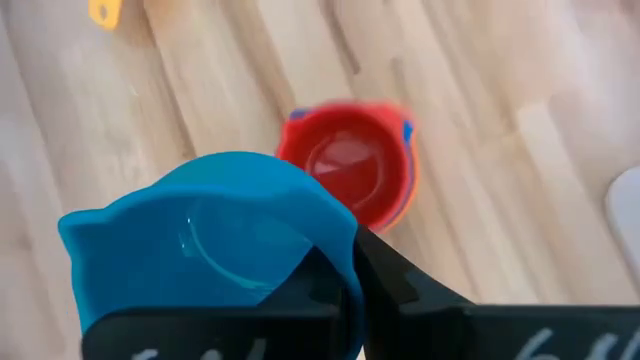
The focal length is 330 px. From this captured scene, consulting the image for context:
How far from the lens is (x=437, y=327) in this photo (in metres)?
0.045

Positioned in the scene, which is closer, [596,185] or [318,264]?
[318,264]

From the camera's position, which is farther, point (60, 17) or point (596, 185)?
point (60, 17)

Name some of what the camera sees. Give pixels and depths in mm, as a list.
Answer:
- red cup [350,170]: 226 mm

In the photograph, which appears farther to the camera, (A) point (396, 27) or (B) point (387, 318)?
(A) point (396, 27)

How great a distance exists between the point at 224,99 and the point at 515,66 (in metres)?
0.218

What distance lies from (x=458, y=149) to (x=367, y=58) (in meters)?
0.095

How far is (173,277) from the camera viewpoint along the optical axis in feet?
0.347

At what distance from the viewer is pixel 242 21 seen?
0.851 feet

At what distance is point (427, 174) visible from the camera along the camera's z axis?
23.5cm

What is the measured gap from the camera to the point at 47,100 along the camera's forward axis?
0.293 metres

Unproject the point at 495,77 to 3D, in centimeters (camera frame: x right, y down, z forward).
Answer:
(12.8, -7.3, 22.7)

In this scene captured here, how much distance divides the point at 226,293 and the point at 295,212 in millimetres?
53

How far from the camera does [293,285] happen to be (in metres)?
0.065

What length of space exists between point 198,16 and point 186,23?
12mm

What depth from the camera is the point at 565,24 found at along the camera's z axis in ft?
0.720

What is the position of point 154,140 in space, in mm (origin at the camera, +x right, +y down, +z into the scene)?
(-136, -34, 273)

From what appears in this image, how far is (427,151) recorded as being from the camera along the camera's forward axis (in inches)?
9.24
